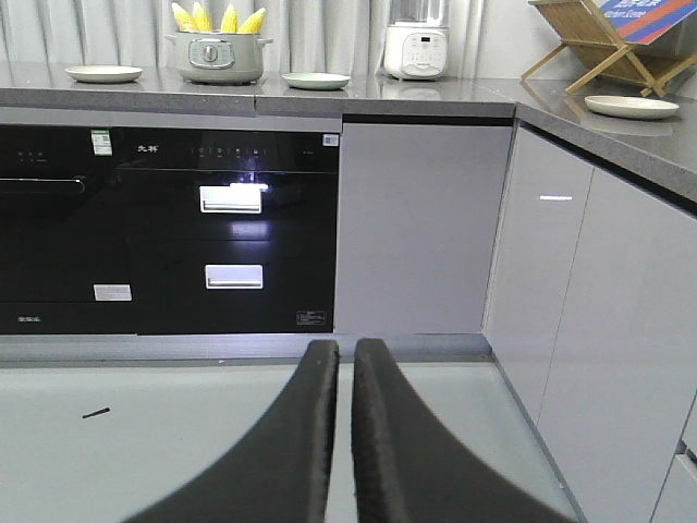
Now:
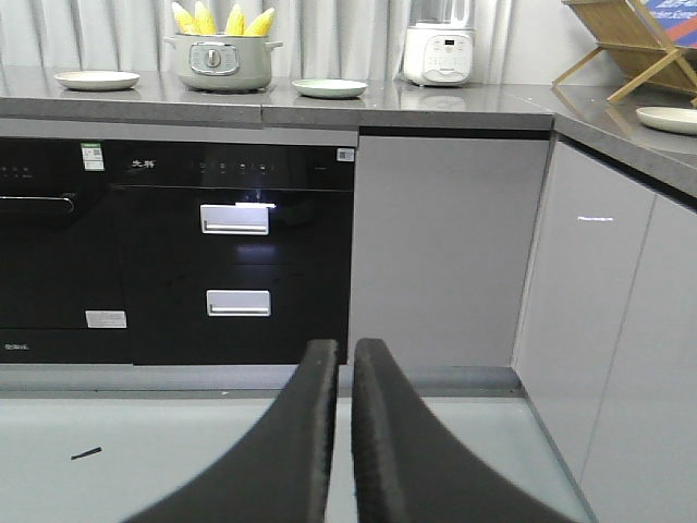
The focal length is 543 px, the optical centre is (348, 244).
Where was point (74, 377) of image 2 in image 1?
[82, 347]
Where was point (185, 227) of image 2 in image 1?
[186, 206]
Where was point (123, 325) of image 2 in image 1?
[128, 298]
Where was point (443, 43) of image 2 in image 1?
[420, 40]
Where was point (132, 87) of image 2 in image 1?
[135, 80]
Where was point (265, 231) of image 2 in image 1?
[258, 210]
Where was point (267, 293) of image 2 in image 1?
[260, 267]
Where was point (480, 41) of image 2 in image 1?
[454, 39]
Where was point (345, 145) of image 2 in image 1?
[330, 131]
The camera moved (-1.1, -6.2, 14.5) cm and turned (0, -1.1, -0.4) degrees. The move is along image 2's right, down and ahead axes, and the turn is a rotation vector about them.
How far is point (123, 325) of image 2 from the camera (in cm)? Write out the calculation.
In image 1: (128, 298)
Lens distortion: small
Without the rotation = (128, 298) rotated by (0, 1.1, 0.4) degrees = (140, 296)
Disparity in y = 296 - 325 = -29 px
Pixels from centre = 296 - 244 = 52 px
Depth = (focal length · move down - pixels from centre · move ahead) / disparity = (543 · (-6.2) - 52 · 14.5) / (-29) = (-3366.6 - 754) / (-29) = -4120.6 / (-29) = 142.1 cm
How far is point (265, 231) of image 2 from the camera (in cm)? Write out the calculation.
In image 1: (258, 210)
Lens distortion: small
Without the rotation = (258, 210) rotated by (0, 1.1, 0.4) degrees = (269, 210)
Disparity in y = 210 - 231 = -21 px
Pixels from centre = 210 - 244 = -34 px
Depth = (focal length · move down - pixels from centre · move ahead) / disparity = (543 · (-6.2) - (-34) · 14.5) / (-21) = (-3366.6 - (-493)) / (-21) = -2873.6 / (-21) = 136.8 cm
